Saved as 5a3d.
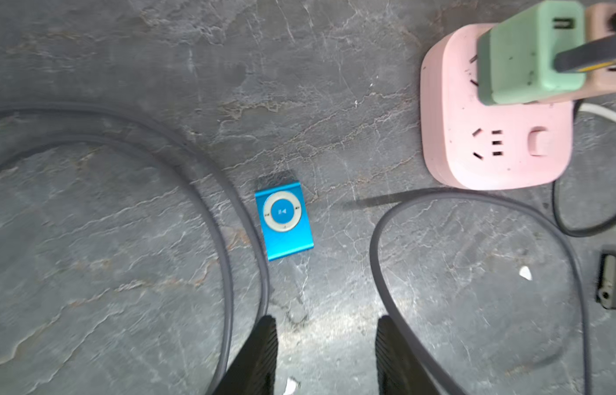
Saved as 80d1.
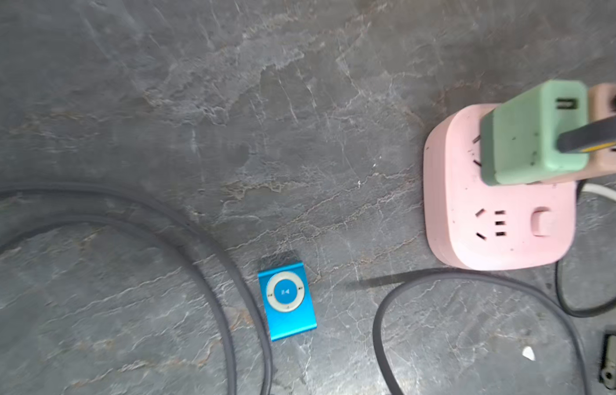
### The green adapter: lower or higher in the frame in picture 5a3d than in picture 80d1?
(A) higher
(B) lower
A

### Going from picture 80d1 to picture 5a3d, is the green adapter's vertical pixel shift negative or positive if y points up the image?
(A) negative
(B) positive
B

